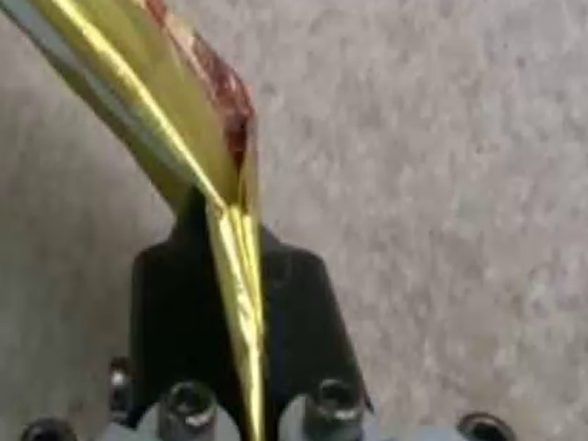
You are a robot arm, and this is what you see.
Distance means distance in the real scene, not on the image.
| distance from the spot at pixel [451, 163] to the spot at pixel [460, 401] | 5.5 cm |
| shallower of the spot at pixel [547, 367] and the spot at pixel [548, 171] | the spot at pixel [547, 367] |
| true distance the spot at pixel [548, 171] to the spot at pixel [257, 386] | 14.4 cm |
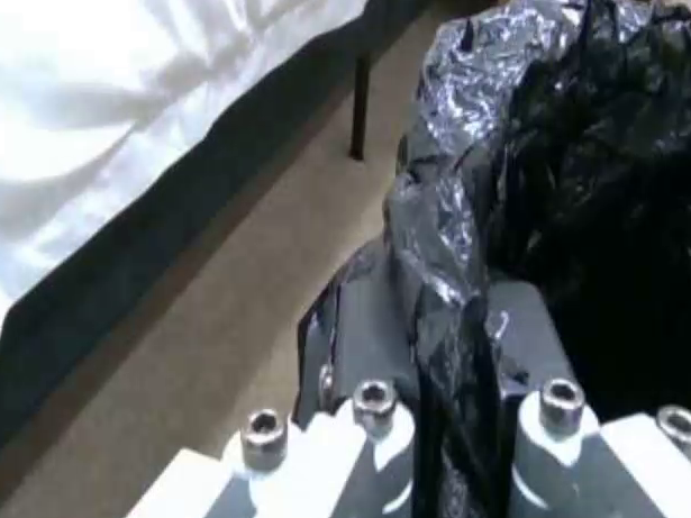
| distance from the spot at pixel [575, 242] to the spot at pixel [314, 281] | 67.9 cm |
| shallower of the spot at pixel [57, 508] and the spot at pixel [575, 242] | the spot at pixel [575, 242] |
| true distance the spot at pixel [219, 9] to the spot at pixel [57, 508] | 42.9 cm |
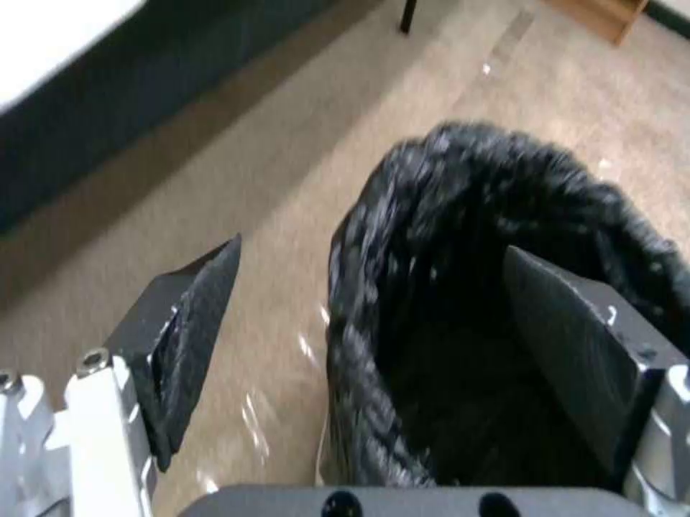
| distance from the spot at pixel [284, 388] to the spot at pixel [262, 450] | 5.9 cm |
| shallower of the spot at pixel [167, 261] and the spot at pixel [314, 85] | the spot at pixel [167, 261] |
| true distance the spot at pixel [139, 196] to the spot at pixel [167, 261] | 10.0 cm |
